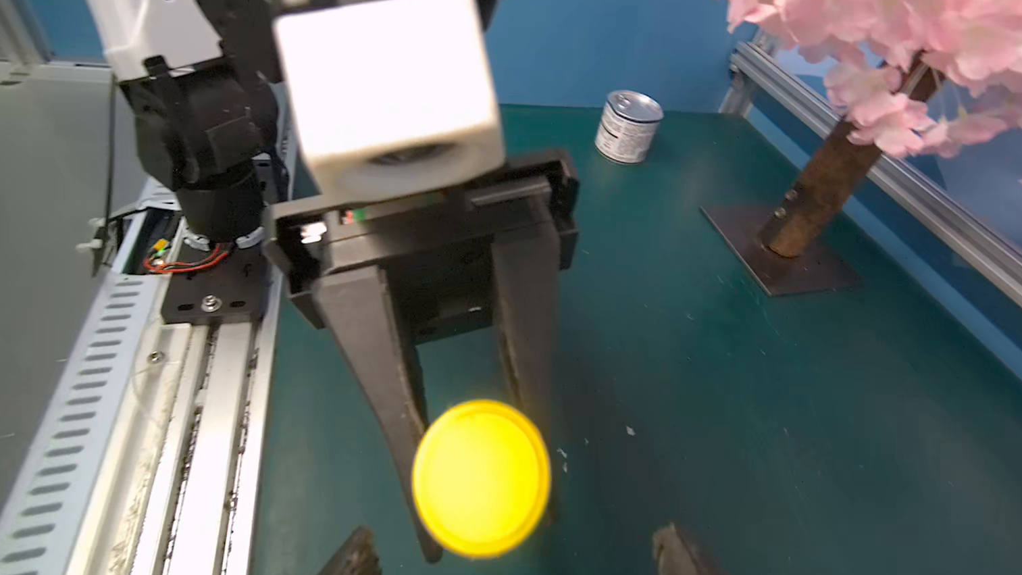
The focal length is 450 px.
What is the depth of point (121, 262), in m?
0.383
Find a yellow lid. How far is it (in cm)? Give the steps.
Position in the image: (483, 455)
Edge pixels: (412, 479), (550, 479)
Apparent span = 550 - 412 = 138 px
Physical span ≈ 3.2 cm
Depth = focal length · physical span / apparent span = 450 · 3.2 / 138 = 10.4 cm
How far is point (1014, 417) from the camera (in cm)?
44.6
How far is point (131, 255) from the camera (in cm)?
39.0
